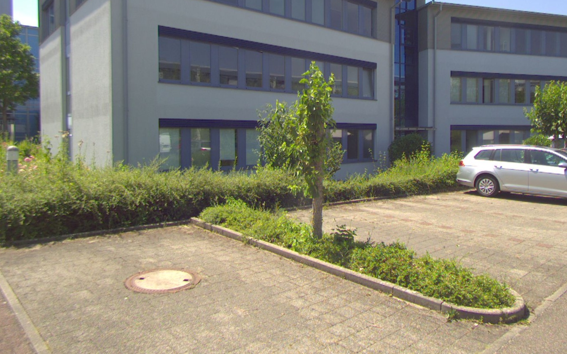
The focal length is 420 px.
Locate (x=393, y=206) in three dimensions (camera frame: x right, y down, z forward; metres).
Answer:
(2.49, 0.64, 9.40)

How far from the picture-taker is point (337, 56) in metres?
20.2

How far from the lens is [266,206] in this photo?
338 inches

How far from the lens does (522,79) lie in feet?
86.4

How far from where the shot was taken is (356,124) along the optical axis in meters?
21.5

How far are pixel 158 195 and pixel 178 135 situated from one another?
9.05 m

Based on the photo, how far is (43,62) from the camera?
74.9 ft

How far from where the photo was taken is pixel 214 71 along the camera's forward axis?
16.3 m

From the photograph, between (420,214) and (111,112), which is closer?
(420,214)

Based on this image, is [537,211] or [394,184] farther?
[394,184]

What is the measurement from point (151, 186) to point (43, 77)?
19979mm

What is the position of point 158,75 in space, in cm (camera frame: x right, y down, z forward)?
(-446, -349, 1485)

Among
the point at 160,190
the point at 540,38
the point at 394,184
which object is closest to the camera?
the point at 160,190

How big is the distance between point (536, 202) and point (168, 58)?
495 inches

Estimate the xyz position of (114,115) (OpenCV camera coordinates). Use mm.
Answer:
(-5591, -1986, 13983)

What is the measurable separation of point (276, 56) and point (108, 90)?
738 centimetres

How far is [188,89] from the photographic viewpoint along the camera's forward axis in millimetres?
15514

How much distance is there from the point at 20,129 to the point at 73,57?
30.0 m

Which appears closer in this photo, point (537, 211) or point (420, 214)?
point (420, 214)

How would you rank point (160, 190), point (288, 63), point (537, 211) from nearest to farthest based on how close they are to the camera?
point (160, 190) → point (537, 211) → point (288, 63)

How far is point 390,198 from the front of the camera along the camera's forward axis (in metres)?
10.7

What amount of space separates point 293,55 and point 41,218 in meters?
14.6

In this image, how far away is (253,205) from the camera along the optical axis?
814 cm
